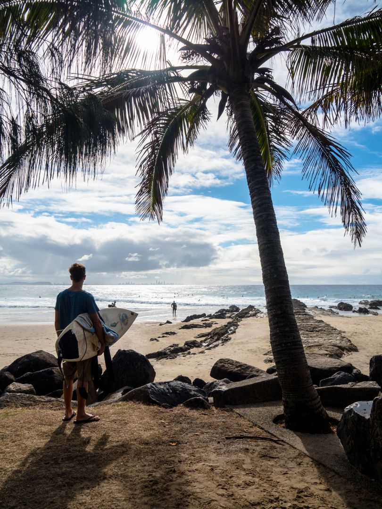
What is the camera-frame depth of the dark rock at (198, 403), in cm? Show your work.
Edges: (182, 404), (210, 405)
Real span parallel to the image plane ≈ 37.9 cm
Span in pixels = sqrt((210 - 182)^2 + (405 - 404)^2) = 28 px
Focal length ≈ 360 px
Distance from the camera = focal length * real span / span in pixels = 360 * 37.9 / 28 = 487.3 cm
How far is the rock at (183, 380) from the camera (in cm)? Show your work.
Edges: (173, 378), (191, 383)
Real span parallel to the image plane ≈ 38.5 cm
Span in pixels = sqrt((191 - 173)^2 + (383 - 378)^2) = 19 px
Distance from the camera = focal length * real span / span in pixels = 360 * 38.5 / 19 = 729.5 cm
